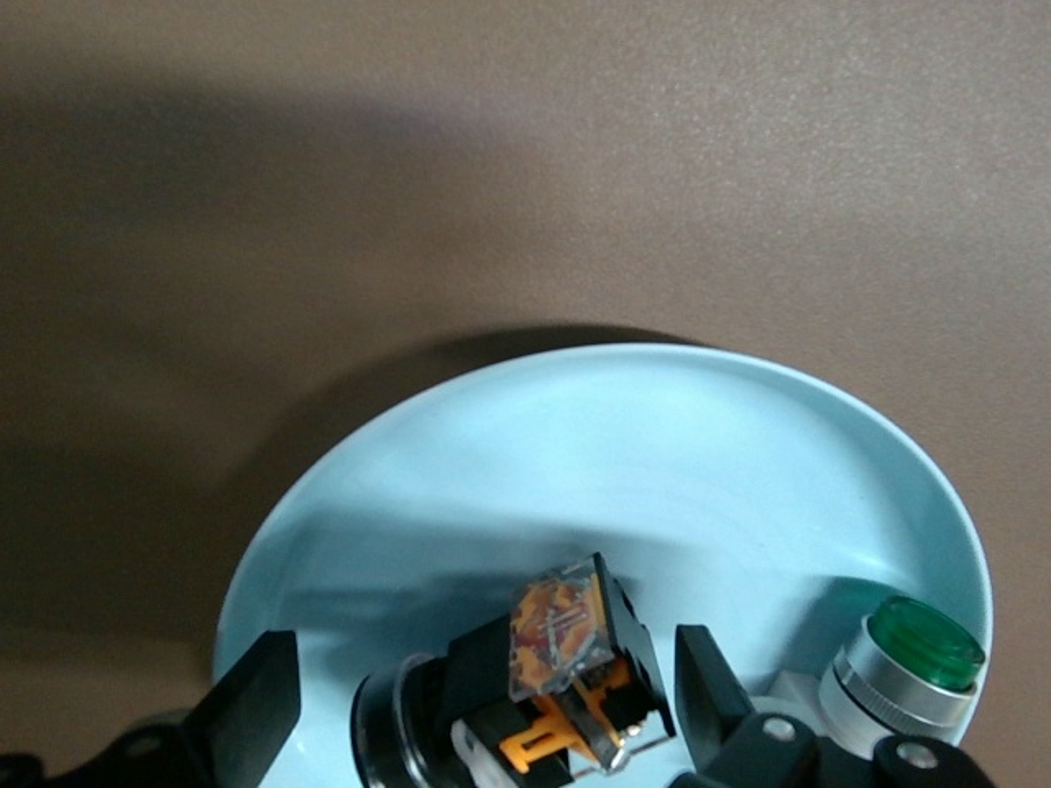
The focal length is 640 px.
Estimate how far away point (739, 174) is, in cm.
12.8
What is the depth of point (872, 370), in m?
0.145
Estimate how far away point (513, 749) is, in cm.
12.8
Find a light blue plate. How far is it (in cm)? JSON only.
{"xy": [757, 508], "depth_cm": 15.4}
